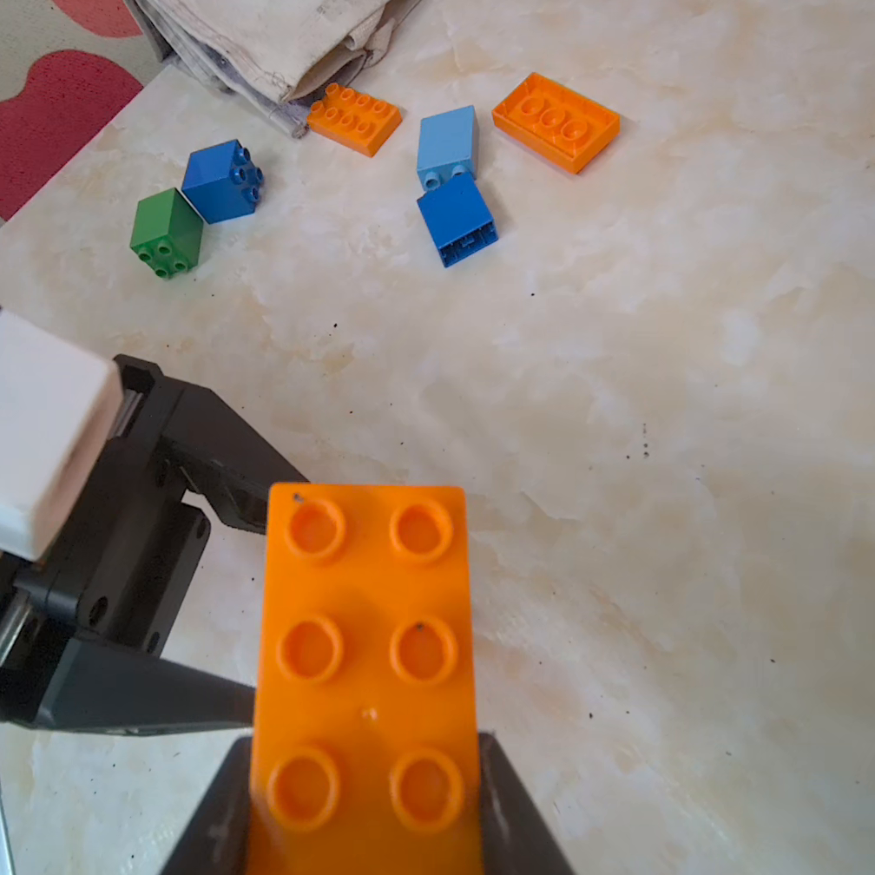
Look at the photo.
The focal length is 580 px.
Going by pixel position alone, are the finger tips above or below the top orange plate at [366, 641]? The finger tips appear below the top orange plate at [366, 641] in the frame.
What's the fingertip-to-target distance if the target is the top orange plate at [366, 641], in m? Estimated at 0.025 metres.
